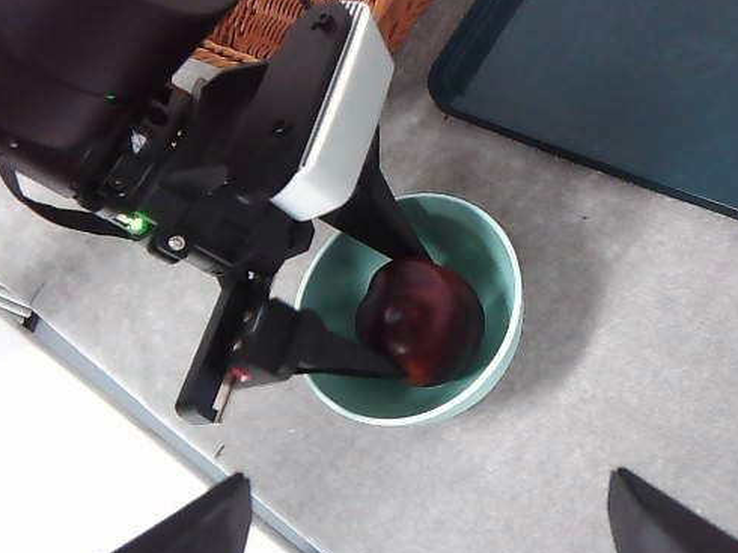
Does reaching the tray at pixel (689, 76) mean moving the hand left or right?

right

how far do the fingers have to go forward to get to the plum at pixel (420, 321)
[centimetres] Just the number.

19.4

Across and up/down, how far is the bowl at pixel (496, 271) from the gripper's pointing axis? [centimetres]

3.4 right; 2.5 down

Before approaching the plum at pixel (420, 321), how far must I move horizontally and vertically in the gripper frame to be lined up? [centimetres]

0.4 left; 4.0 down

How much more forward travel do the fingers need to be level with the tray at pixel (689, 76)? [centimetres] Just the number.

29.1

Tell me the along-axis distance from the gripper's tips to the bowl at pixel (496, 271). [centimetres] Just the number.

22.8

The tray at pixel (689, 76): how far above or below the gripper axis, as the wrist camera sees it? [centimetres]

6.6 up

